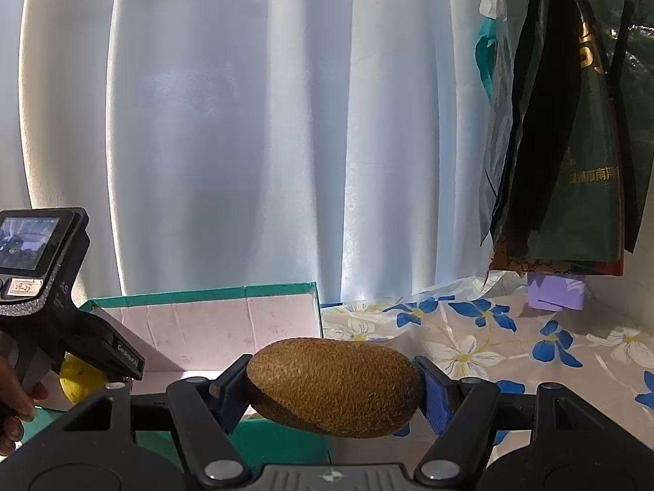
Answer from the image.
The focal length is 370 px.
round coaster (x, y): can't see any round coaster
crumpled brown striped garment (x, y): can't see any crumpled brown striped garment
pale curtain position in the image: [239, 116]
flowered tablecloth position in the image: [549, 347]
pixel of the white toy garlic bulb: can't see any white toy garlic bulb
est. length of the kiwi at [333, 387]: 5.6cm
